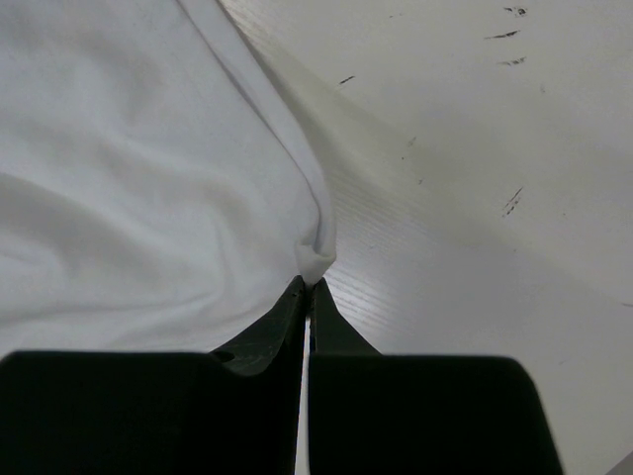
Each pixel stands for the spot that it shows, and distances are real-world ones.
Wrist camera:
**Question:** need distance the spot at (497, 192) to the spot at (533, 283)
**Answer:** The actual distance between the spot at (497, 192) and the spot at (533, 283) is close to 7.0 cm.

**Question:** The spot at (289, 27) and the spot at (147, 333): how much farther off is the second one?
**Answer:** The depth gap between the spot at (289, 27) and the farther spot at (147, 333) is 4.6 cm.

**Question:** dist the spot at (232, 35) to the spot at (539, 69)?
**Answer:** The Euclidean distance from the spot at (232, 35) to the spot at (539, 69) measures 15.3 cm.

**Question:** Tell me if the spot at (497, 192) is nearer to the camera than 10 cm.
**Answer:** no

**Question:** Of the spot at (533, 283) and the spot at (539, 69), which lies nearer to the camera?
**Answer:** Out of the spot at (533, 283) and the spot at (539, 69), closest to the camera is the spot at (539, 69).

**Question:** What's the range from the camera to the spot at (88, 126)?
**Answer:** Looking through the camera, the spot at (88, 126) is about 18.2 cm away.

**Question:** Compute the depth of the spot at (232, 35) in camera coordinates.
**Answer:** The spot at (232, 35) is at a depth of 17.7 cm.

